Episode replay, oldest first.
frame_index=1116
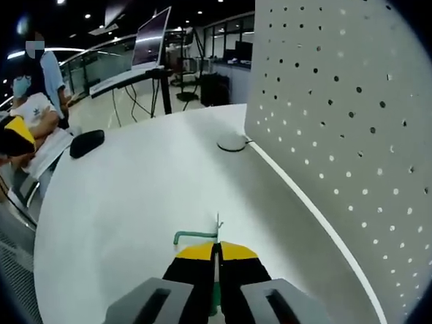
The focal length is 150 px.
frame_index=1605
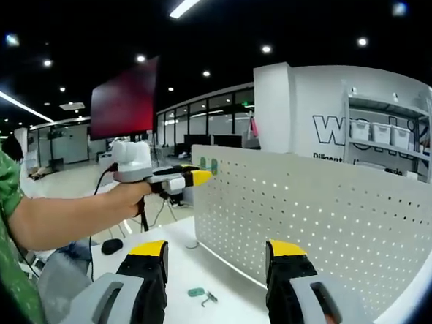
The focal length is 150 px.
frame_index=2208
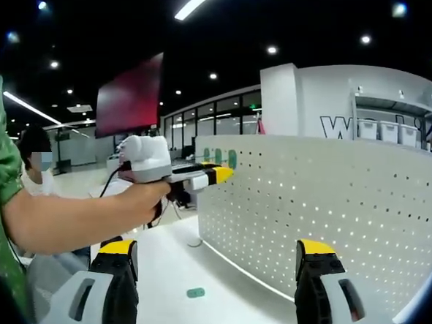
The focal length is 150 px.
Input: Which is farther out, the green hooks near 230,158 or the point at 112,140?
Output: I think the point at 112,140.
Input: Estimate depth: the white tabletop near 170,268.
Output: Approximately 0.366 m.
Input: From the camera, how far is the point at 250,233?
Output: The point at 250,233 sits about 0.332 m away.
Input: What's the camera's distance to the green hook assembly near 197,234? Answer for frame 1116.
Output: Looks like 0.144 m.
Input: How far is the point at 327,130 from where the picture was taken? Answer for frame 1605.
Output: Maybe 1.991 m.
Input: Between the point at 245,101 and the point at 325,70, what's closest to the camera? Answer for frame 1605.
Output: The point at 325,70.
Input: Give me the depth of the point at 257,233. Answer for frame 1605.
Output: Roughly 0.331 m from the viewpoint.
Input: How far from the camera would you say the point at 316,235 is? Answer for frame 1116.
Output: 0.137 m.
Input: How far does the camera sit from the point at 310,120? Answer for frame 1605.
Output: 2.199 m, roughly.
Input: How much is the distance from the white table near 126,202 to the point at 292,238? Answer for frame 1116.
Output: Approximately 0.203 m.
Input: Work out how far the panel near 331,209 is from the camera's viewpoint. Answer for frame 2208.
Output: The depth is 0.188 m.
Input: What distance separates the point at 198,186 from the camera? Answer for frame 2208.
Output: Roughly 0.258 m.
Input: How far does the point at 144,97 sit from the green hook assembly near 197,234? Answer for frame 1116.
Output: It's about 4.016 m.
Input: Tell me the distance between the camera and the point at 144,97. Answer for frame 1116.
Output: Estimated at 3.327 m.
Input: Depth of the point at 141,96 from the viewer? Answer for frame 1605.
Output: Depth: 0.570 m.
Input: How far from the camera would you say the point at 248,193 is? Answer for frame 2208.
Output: Maybe 0.330 m.
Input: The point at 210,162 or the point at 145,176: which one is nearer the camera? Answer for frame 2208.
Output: That would be the point at 145,176.
